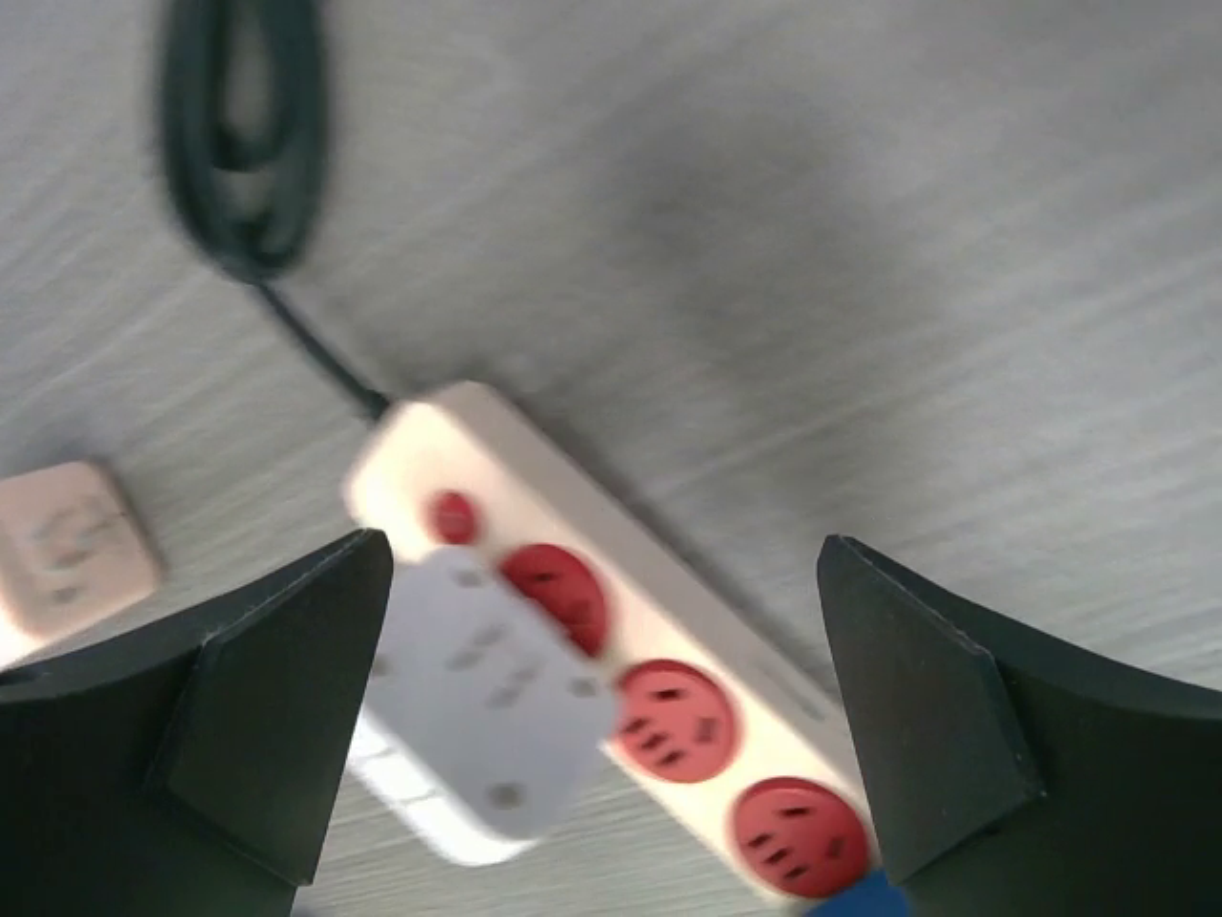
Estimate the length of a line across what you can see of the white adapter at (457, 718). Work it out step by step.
Real size ≈ 5.6 cm
Edges: (383, 802), (547, 618)
Size in pixels = √((547 − 383)² + (802 − 618)²) = 246 px
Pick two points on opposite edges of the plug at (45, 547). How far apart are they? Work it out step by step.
Real size ≈ 5.6 cm
Edges: (12, 477), (84, 627)
Size in pixels = √((84 − 12)² + (627 − 477)²) = 166 px
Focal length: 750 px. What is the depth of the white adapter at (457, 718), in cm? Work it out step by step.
Distance = focal length × real size / size in pixels = 750 × 5.6 / 246 = 17.1 cm
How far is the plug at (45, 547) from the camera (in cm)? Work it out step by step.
Distance = focal length × real size / size in pixels = 750 × 5.6 / 166 = 25.3 cm
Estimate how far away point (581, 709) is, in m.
0.180
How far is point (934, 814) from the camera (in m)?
0.094
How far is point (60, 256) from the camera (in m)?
0.264
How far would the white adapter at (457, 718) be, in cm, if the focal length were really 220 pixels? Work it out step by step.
Distance = focal length × real size / size in pixels = 220 × 5.6 / 246 = 5.0 cm
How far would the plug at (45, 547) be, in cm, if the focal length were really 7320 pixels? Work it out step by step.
Distance = focal length × real size / size in pixels = 7320 × 5.6 / 166 = 246.9 cm
